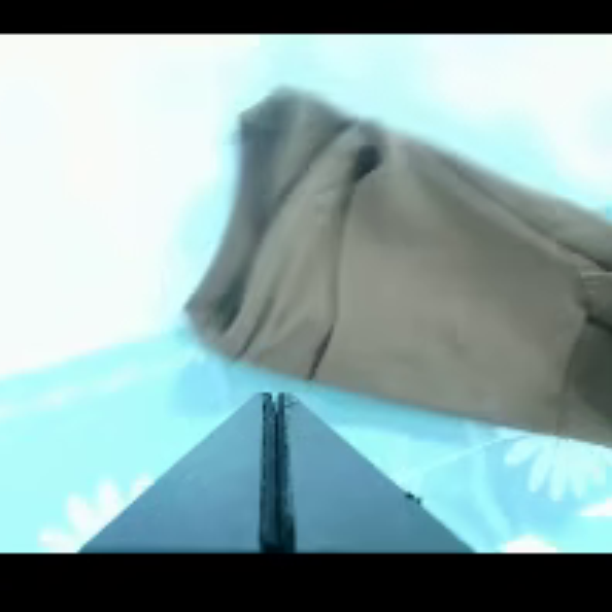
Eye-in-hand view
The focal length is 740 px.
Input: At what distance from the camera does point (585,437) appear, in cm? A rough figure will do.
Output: Roughly 53 centimetres from the viewpoint.
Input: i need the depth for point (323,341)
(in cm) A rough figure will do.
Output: Maybe 46 centimetres.
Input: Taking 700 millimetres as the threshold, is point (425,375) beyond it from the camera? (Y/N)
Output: N
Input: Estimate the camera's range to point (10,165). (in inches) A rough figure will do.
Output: 15 inches, roughly.
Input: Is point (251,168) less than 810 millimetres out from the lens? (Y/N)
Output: Y
